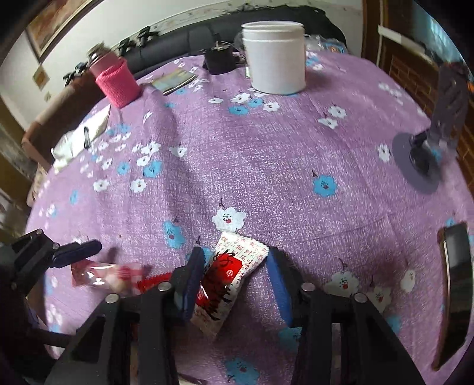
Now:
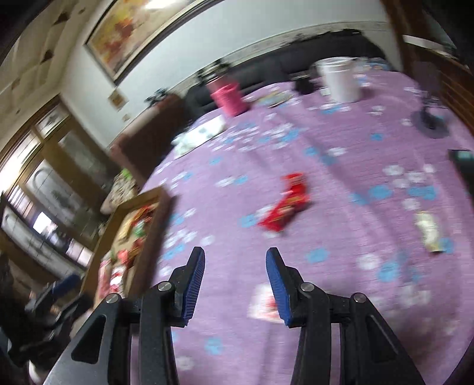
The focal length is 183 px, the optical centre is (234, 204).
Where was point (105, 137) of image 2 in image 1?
[28, 121]
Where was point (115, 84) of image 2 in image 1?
[40, 62]
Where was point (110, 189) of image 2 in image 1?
[33, 178]
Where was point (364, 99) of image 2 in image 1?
[311, 90]
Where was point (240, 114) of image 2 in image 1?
[127, 105]
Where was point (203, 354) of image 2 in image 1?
out of view
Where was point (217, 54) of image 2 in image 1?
[146, 22]
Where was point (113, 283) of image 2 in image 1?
out of view
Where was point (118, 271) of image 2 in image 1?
out of view
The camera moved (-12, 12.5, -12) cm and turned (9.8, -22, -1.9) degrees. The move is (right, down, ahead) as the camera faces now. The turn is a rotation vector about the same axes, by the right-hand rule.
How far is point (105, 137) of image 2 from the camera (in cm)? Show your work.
Match in image 1: (28, 121)
Lens distortion: too large to triangulate
Depth ≈ 251.9 cm
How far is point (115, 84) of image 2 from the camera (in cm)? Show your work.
Match in image 1: (40, 62)
Lens distortion: too large to triangulate
Depth ≈ 164.4 cm
